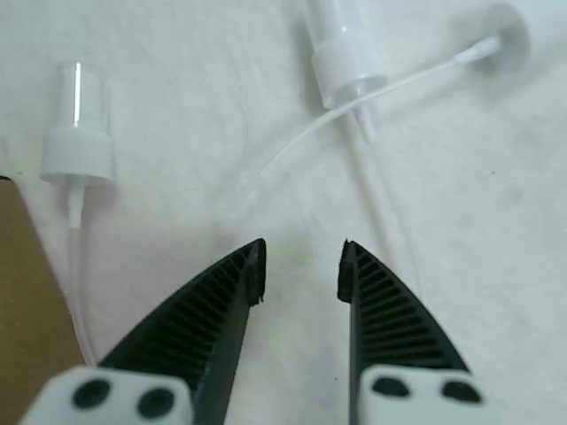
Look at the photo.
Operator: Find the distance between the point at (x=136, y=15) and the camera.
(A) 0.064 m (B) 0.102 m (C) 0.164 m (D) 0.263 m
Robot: C
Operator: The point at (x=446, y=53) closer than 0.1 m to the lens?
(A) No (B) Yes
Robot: A
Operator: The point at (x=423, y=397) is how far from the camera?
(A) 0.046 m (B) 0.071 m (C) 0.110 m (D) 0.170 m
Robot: B
